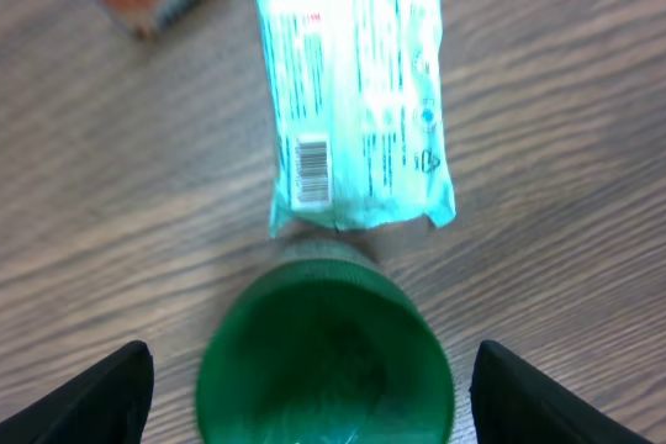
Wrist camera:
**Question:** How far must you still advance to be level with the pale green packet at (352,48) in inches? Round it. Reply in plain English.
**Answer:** 4 inches ahead.

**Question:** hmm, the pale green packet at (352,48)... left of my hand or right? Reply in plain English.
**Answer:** Going by the photo, right.

